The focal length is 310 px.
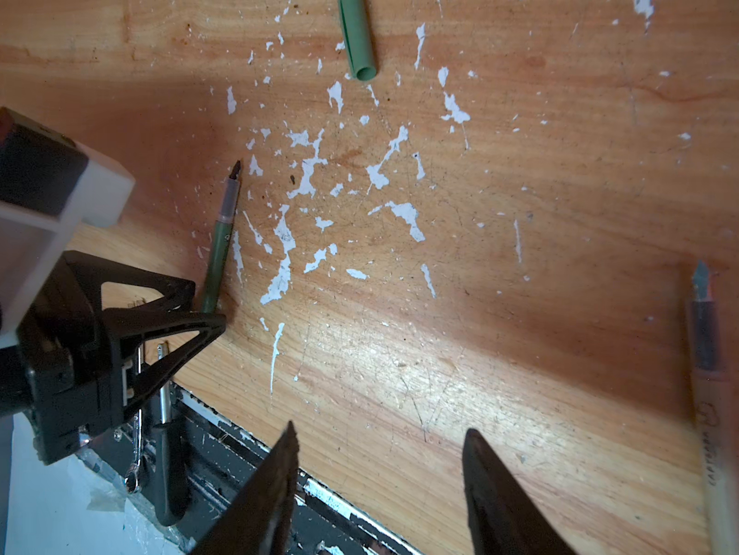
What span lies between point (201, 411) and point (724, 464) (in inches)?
12.91

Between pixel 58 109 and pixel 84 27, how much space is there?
9.2cm

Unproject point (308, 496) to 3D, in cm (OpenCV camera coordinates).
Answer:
(-4.3, 14.7, 23.0)

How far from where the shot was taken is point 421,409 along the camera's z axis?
0.604 feet

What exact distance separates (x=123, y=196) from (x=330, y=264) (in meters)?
0.113

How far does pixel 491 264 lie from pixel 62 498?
0.546 m

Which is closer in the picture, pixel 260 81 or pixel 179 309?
pixel 260 81

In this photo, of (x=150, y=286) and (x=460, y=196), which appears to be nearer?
(x=460, y=196)

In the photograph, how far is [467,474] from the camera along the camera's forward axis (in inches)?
3.55

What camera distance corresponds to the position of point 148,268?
0.979 ft

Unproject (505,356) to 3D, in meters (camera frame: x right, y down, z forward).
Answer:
(0.072, 0.039, 0.162)

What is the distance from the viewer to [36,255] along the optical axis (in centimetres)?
14.7

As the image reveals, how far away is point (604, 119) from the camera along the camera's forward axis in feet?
0.452

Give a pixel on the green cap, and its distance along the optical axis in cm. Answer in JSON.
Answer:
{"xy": [358, 39], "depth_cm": 18.0}

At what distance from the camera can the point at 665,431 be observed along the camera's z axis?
5.28 inches

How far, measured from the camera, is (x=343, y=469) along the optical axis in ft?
0.690

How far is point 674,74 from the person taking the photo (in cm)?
12.6
